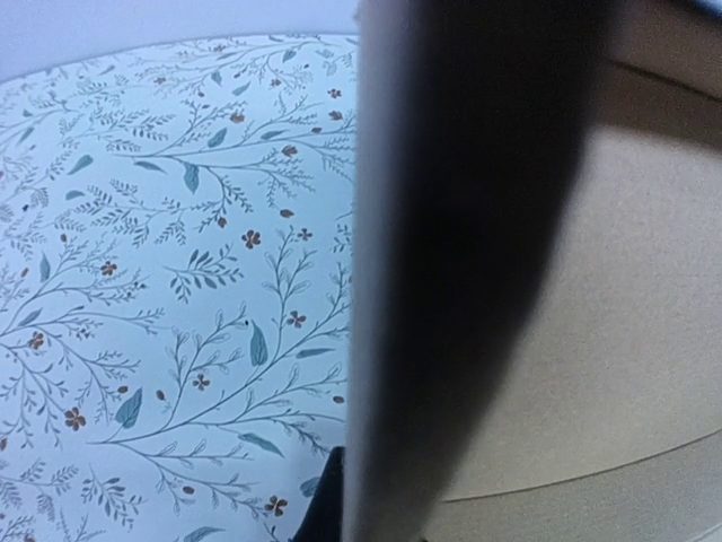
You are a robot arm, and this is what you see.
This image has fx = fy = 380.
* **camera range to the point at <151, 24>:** 39 centimeters
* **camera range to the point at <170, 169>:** 33 centimeters
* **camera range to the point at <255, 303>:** 29 centimeters
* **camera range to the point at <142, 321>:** 27 centimeters
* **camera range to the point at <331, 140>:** 38 centimeters
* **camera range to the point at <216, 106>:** 38 centimeters
